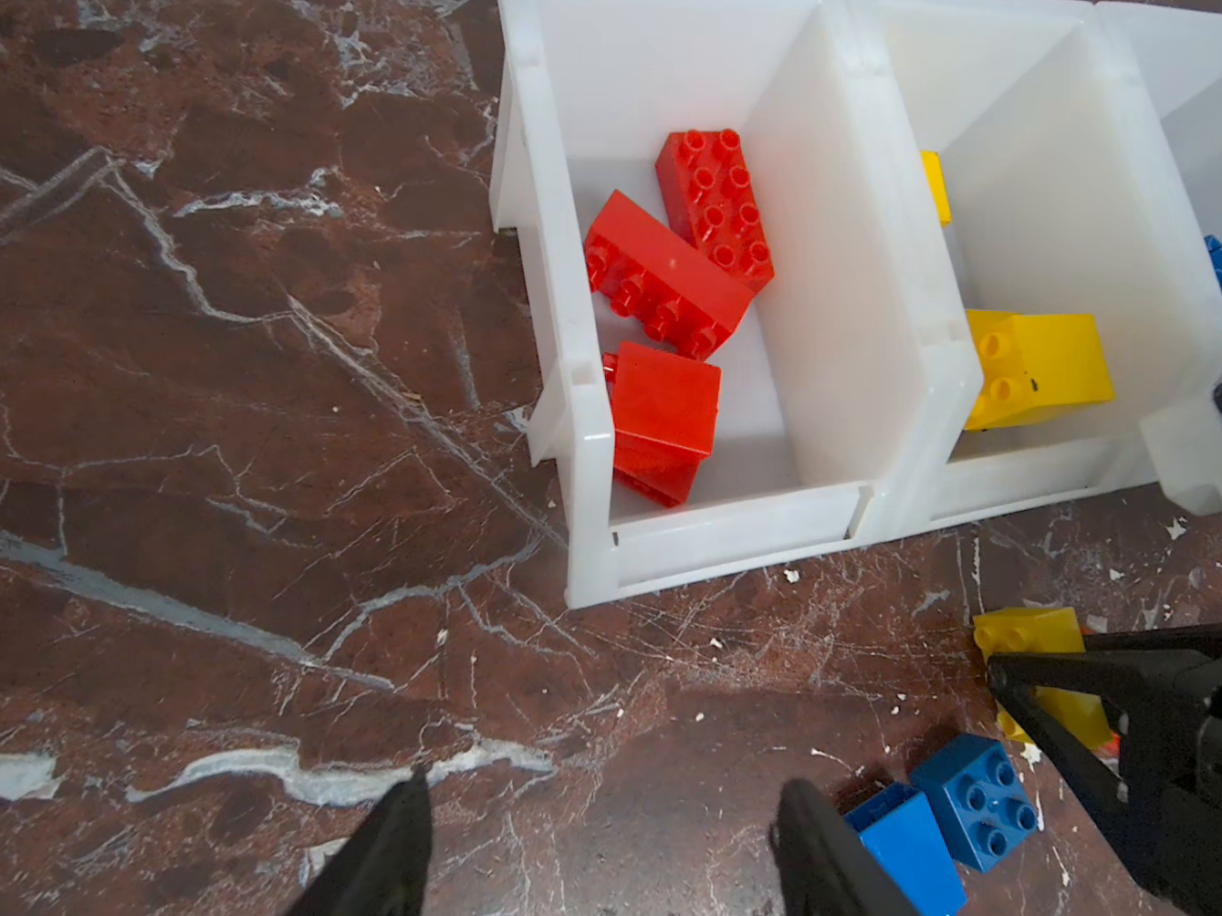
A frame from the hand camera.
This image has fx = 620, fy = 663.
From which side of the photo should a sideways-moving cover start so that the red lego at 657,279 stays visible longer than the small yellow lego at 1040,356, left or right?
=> right
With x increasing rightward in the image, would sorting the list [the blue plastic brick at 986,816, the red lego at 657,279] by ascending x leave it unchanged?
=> no
